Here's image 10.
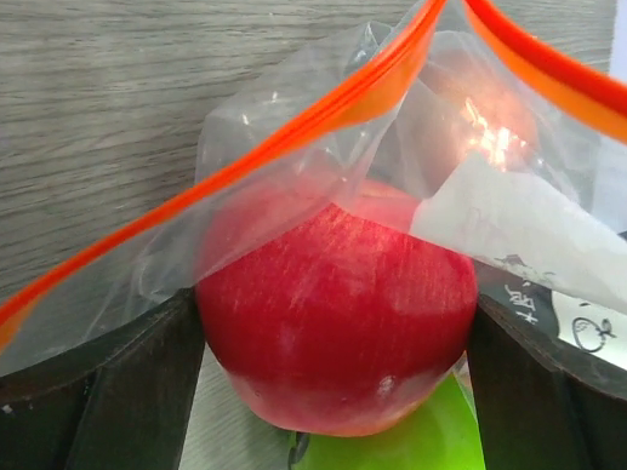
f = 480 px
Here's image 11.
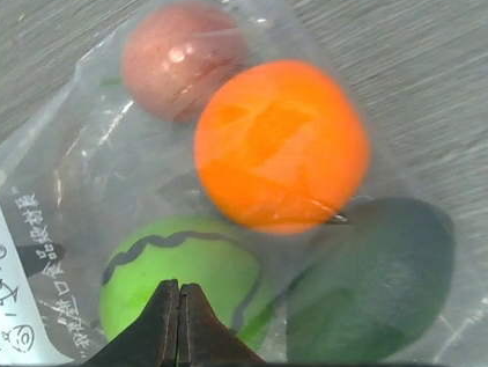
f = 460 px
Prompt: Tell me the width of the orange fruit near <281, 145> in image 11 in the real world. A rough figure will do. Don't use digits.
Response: seven centimetres

